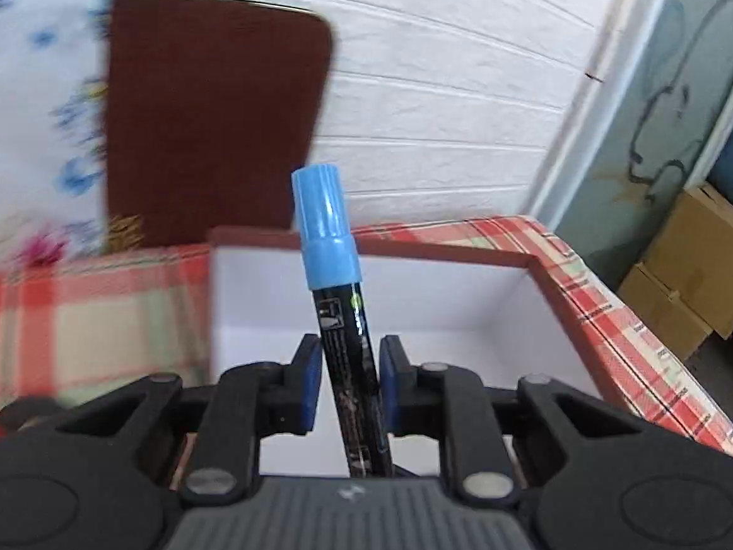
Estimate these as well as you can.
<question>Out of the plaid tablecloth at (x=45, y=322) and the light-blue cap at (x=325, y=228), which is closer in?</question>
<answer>The light-blue cap</answer>
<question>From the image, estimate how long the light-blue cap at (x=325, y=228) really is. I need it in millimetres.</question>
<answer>35 millimetres</answer>
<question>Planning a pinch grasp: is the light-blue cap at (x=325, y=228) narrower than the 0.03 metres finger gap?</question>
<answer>Yes</answer>
